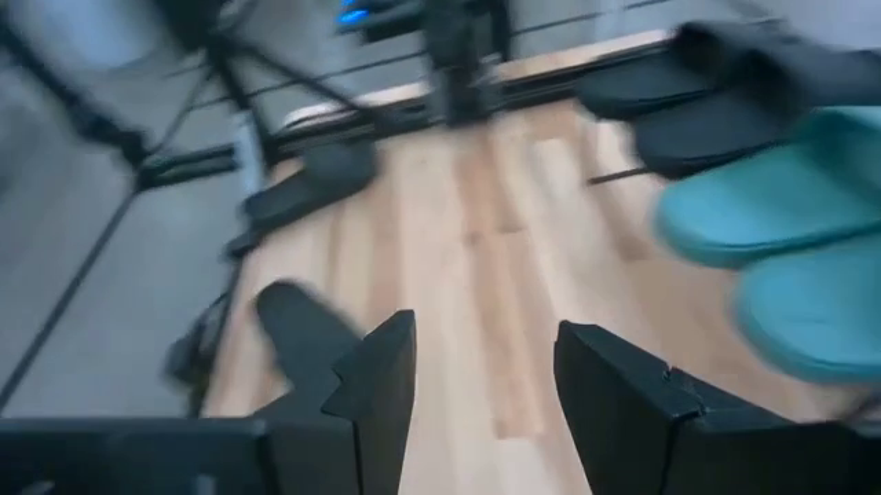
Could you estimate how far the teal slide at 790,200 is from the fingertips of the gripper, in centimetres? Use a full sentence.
Right now, the teal slide at 790,200 is 32.2 centimetres from the gripper tips.
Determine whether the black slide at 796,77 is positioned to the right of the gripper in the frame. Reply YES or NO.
YES
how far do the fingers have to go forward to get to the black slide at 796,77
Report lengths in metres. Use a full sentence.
The fingertips would come level with the black slide at 796,77 after a forward move of 0.305 metres.
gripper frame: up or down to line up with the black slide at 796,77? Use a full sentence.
In the gripper's own frame, the vertical direction toward the black slide at 796,77 is up.
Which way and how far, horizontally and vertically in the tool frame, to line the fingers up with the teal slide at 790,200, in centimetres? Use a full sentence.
To center the teal slide at 790,200 on the tool axis, the gripper moves 23.9 centimetres to the right and 2.3 centimetres down.
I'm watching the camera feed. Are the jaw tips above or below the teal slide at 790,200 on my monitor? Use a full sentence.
In the photo, the jaw tips are below the teal slide at 790,200.
